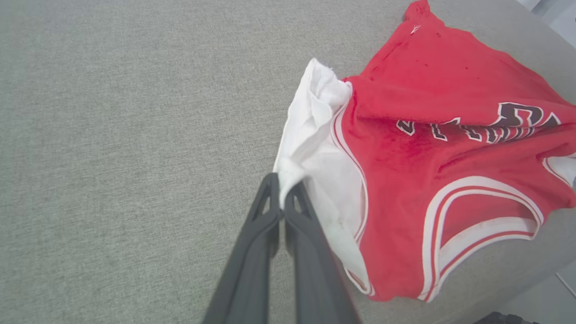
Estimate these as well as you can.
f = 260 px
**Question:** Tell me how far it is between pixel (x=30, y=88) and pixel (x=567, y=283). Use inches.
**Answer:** It comes to 41.6 inches.

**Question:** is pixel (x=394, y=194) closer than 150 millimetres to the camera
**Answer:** no

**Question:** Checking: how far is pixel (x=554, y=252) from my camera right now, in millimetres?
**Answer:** Roughly 236 millimetres from the viewpoint.

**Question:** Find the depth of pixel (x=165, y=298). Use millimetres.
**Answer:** The camera is 170 millimetres from pixel (x=165, y=298).

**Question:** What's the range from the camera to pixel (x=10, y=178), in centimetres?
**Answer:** That's 18.5 centimetres.

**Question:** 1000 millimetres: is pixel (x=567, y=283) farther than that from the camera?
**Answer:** no

